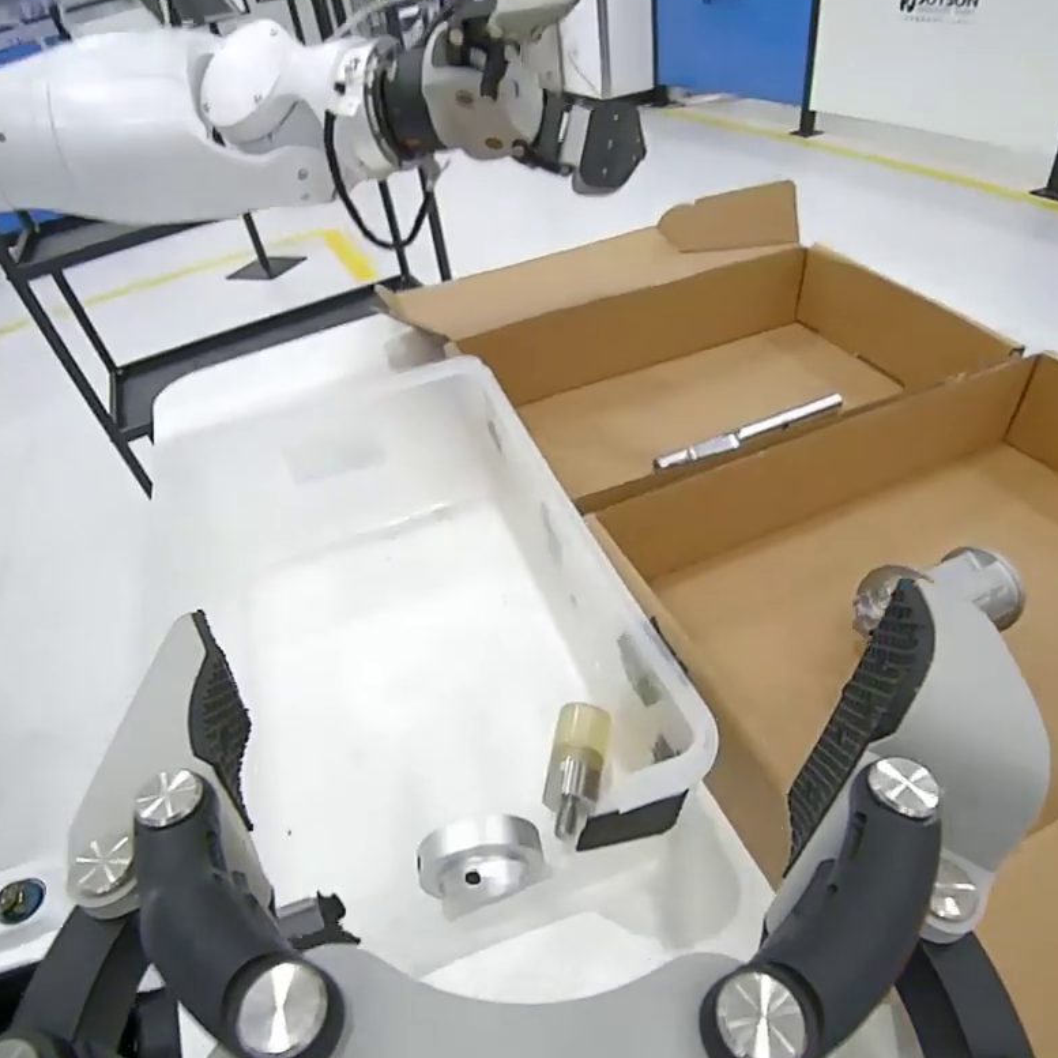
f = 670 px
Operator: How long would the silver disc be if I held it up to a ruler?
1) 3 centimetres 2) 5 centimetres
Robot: 2) 5 centimetres
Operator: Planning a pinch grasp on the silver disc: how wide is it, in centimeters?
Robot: 3 centimetres
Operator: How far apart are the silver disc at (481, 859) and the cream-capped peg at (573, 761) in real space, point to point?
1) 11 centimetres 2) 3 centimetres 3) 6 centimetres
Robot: 3) 6 centimetres
